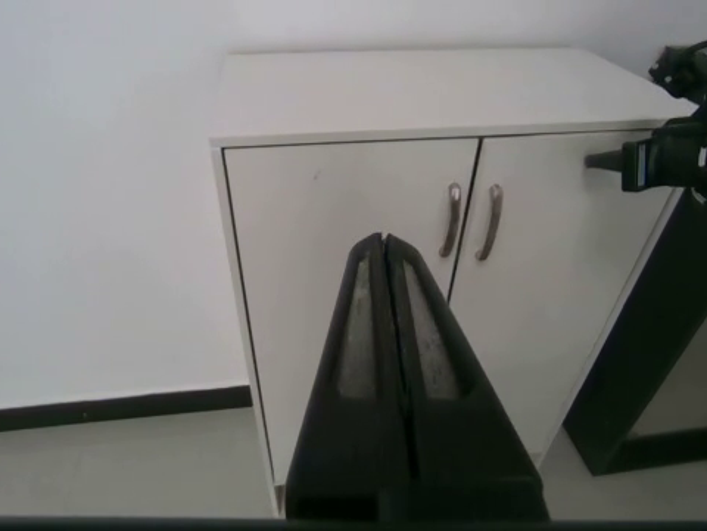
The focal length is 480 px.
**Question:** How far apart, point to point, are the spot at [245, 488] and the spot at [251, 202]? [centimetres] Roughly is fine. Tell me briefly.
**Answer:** They're about 71 cm apart.

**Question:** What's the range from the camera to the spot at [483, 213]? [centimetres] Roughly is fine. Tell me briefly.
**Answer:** The spot at [483, 213] sits about 51 cm away.

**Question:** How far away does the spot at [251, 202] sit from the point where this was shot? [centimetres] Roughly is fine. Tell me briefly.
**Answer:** 44 cm.

